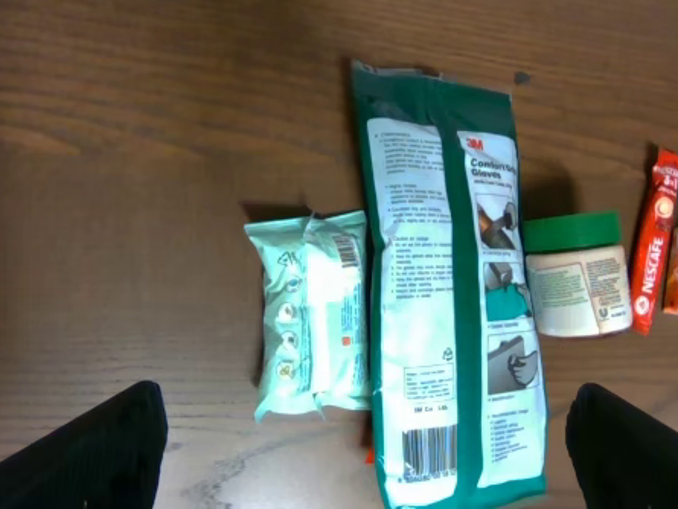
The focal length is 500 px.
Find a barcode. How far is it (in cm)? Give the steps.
Position in the image: (428, 442)
Opposite edges: (429, 428), (431, 477)
Span in the image = sqrt((431 - 429)**2 + (477 - 428)**2) = 49 px
True span ~ 2.9 cm
Distance from the camera = focal length * true span / span in the image = 500 * 2.9 / 49 = 29.6 cm
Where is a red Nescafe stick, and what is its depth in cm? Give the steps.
Position in the image: (666, 172)
Opposite edges: (635, 329), (671, 153)
Span in the image = sqrt((671 - 635)**2 + (329 - 153)**2) = 180 px
True span ~ 15.2 cm
Distance from the camera = focal length * true span / span in the image = 500 * 15.2 / 180 = 42.2 cm
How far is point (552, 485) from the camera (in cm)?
37.8
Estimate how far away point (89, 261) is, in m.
0.297
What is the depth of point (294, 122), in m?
0.338
